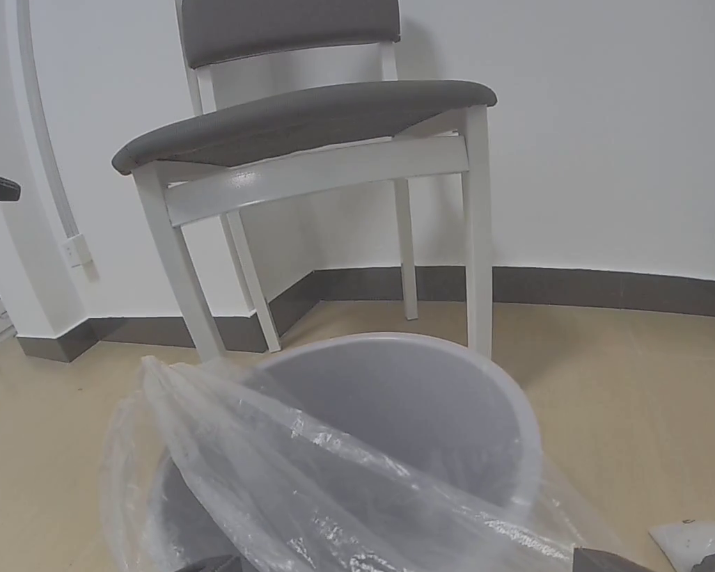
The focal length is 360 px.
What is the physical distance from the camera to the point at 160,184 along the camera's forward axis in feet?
1.130

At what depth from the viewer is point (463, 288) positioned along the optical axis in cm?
87.8

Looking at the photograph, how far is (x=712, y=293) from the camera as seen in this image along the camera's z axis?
0.614 meters

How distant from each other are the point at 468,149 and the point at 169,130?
0.292 metres

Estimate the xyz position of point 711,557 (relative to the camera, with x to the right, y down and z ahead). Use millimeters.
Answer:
(314, 220, 163)

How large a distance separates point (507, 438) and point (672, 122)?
80.1cm

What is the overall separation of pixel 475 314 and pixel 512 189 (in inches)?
17.65

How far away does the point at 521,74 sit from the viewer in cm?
66.9

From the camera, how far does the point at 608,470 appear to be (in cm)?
34.7

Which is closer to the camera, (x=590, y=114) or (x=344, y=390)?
(x=344, y=390)

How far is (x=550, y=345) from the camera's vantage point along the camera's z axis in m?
0.642

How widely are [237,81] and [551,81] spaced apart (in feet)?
2.062

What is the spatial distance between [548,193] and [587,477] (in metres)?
0.599

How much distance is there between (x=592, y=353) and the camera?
0.591 m

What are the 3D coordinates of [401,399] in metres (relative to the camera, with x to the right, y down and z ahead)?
(0.036, 0.094, 0.290)

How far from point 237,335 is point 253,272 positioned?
178 millimetres

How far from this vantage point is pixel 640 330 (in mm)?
636

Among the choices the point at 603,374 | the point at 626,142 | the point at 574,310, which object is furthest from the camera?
the point at 574,310

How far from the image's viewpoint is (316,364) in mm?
293

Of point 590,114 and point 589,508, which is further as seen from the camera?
point 590,114

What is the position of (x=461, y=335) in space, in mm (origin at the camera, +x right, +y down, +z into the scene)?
(219, 101, 736)

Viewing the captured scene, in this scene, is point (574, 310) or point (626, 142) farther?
point (574, 310)

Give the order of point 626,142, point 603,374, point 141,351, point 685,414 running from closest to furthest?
1. point 685,414
2. point 603,374
3. point 626,142
4. point 141,351
